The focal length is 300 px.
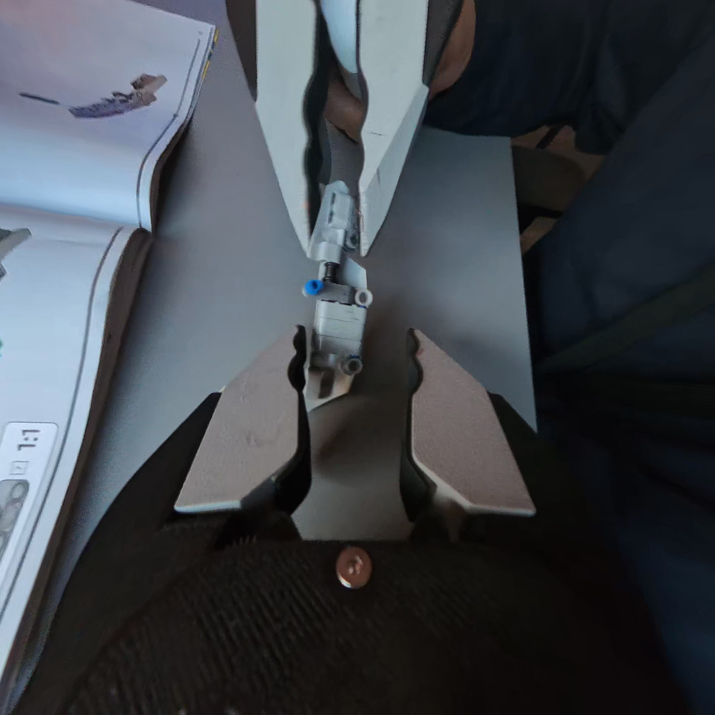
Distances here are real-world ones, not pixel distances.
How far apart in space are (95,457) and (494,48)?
334 millimetres

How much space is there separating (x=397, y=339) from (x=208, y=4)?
0.30 m

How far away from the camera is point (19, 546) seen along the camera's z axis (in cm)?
10.4

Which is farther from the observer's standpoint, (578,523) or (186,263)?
(186,263)

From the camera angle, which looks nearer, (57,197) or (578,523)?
(578,523)

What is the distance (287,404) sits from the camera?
8.8 centimetres

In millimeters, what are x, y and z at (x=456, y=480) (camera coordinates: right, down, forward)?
(22, 28, 67)

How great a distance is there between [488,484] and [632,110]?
32.6cm

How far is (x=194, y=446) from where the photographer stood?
0.247ft

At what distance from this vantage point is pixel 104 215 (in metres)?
0.15

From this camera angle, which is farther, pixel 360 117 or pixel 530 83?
pixel 530 83

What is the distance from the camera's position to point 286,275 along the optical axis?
0.568 feet

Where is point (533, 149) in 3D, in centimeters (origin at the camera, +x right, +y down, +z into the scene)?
(23.0, -27.1, 39.2)

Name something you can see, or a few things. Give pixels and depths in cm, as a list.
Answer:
- grey table (232, 251): 16.9 cm
- blue pin (311, 288): 12.8 cm
- open instruction booklet (58, 271): 12.6 cm
- small grey lego assembly (340, 325): 13.6 cm

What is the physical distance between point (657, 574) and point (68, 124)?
37.9 cm

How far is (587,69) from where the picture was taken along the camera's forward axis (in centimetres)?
23.1

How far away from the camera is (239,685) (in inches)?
1.52

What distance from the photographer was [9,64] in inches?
6.74
